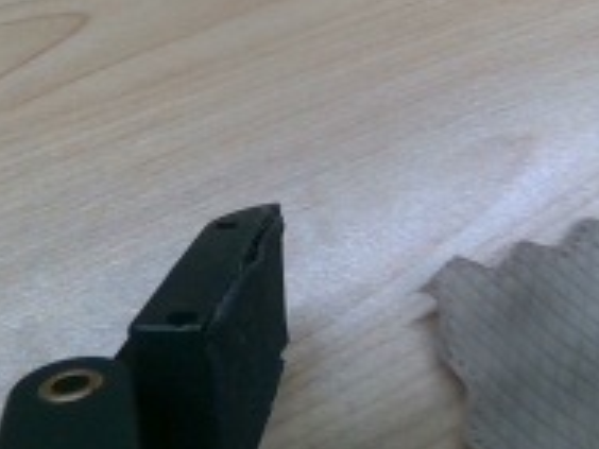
Question: If I'm looking through this camera, how far away is the spot at pixel (x=17, y=33)?
A. 0.38m B. 0.23m C. 0.15m D. 0.60m
Answer: C. 0.15m

Question: If I'm looking through this camera, how far away is the spot at pixel (x=374, y=97)?
A. 0.24m B. 0.41m C. 0.13m
Answer: C. 0.13m

Question: If I'm looking through this camera, how far away is the spot at pixel (x=218, y=253)?
A. 0.14m B. 0.05m C. 0.08m
Answer: C. 0.08m

Question: If I'm looking through this camera, how far away is the spot at pixel (x=23, y=269)?
A. 0.26m B. 0.54m C. 0.13m
Answer: C. 0.13m

Question: If I'm looking through this camera, how far away is the spot at pixel (x=399, y=380)?
A. 0.06m B. 0.22m C. 0.11m
Answer: C. 0.11m

Question: If I'm looking through this camera, how far away is the spot at pixel (x=466, y=97)?
A. 0.38m B. 0.23m C. 0.13m D. 0.65m
Answer: C. 0.13m

